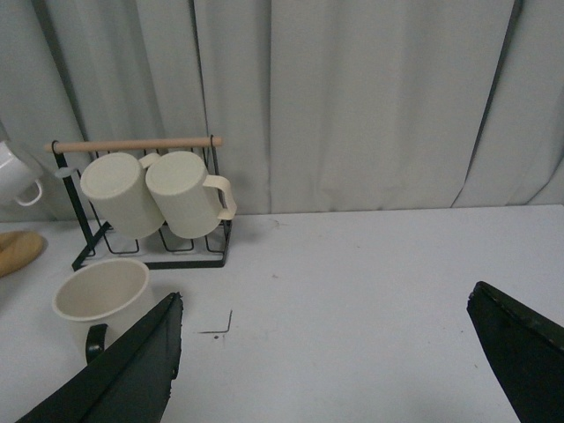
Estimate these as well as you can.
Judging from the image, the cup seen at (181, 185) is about 117 mm long.
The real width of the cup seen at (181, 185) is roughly 82 mm.
